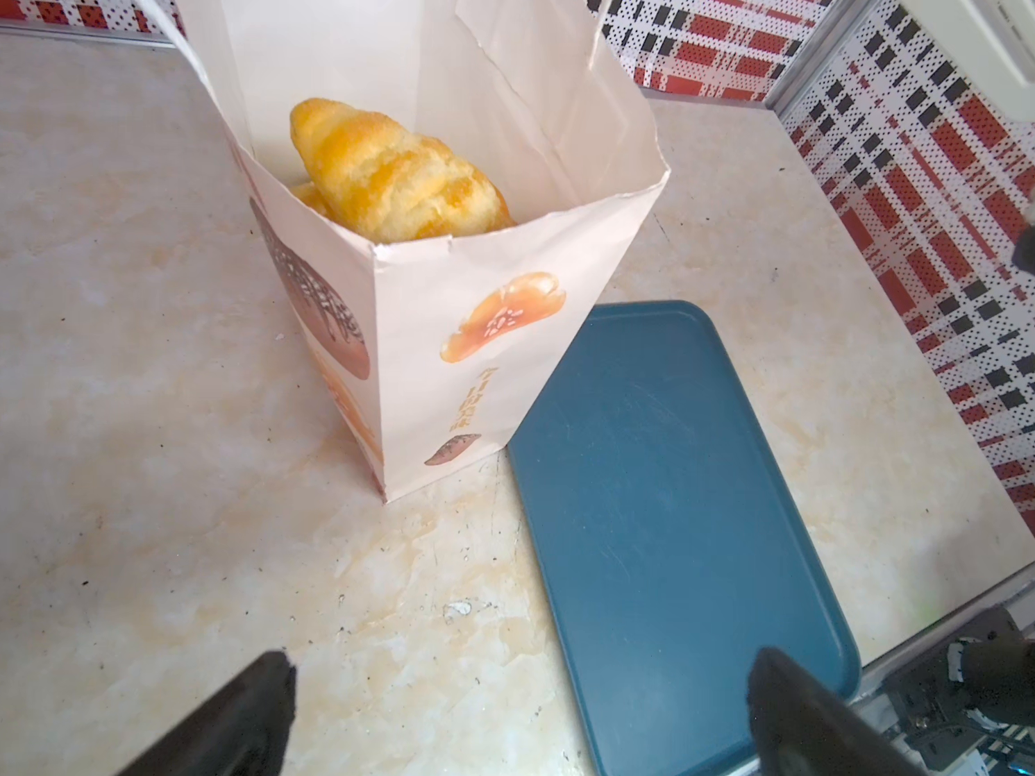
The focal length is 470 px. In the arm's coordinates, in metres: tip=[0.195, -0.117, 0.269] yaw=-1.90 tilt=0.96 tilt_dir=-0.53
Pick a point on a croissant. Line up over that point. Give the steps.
Croissant: at (393, 178)
Spot straight below the gripper: (411, 669)
Error right in the image ≈ -0.040 m
Error up in the image ≈ 0.171 m
Image right, in the arm's axes = (cos(yaw), sin(yaw)) = (cos(-1.90), sin(-1.90)) = (-0.323, -0.946)
Image up, in the arm's axes = (-sin(yaw), cos(yaw)) = (0.946, -0.323)
Move = error right × image right + error up × image up = -0.040 × (-0.323, -0.946) + 0.171 × (0.946, -0.323) = (0.175, -0.017) m
New position = tip + move = (0.195, -0.117) + (0.175, -0.017) = (0.370, -0.134) m
Length of the move = √(0.175² + (-0.017)²) = 0.176 m
Lined up before moving (within 0.02 m)? 0.176 ≥ 0.02, so no
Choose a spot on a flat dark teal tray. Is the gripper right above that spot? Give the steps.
Flat dark teal tray: at (675, 540)
Spot straight below the gripper: (411, 669)
Error right in the image ≈ 0.217 m
Error up in the image ≈ 0.091 m
Image right, in the arm's axes = (cos(yaw), sin(yaw)) = (cos(-1.90), sin(-1.90)) = (-0.323, -0.946)
Image up, in the arm's axes = (-sin(yaw), cos(yaw)) = (0.946, -0.323)
Move = error right × image right + error up × image up = 0.217 × (-0.323, -0.946) + 0.091 × (0.946, -0.323) = (0.016, -0.235) m
New position = tip + move = (0.195, -0.117) + (0.016, -0.235) = (0.211, -0.352) m
Length of the move = √(0.016² + (-0.235)²) = 0.236 m
Lined up (within 0.02 m)? 0.236 ≥ 0.02, so no
